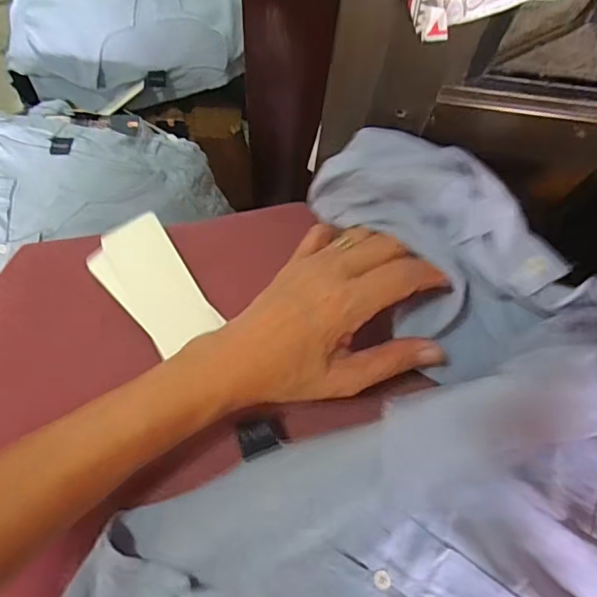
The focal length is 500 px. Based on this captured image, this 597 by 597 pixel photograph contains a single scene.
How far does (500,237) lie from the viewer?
28.8cm

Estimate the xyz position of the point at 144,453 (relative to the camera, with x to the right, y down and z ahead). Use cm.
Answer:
(-8.5, 8.5, 27.3)

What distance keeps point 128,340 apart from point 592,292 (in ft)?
0.926

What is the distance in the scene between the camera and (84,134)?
23.03 inches

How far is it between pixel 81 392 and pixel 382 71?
28.1 cm

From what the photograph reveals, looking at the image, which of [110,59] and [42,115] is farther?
[110,59]

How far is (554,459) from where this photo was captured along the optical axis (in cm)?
33.5

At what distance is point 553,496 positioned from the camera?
1.064ft

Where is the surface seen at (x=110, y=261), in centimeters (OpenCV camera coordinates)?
(-14.1, -2.8, 36.6)

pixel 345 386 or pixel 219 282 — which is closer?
pixel 345 386

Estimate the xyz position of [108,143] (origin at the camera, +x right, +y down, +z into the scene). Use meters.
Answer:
(-0.227, -0.185, 0.580)

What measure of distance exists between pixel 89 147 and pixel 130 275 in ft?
0.968

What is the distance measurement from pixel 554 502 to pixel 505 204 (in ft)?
0.606

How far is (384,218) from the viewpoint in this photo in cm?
30.2

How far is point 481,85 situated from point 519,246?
0.296ft

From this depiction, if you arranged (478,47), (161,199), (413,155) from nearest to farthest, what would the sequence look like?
(478,47) < (413,155) < (161,199)

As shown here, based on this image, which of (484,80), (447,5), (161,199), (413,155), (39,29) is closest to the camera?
(447,5)

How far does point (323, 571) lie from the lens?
30.8 cm

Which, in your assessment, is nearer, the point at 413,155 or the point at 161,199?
the point at 413,155

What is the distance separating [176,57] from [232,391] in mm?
594

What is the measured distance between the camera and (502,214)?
290 millimetres

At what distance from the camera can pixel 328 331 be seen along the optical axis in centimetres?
27.6

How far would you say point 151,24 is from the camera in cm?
68.4
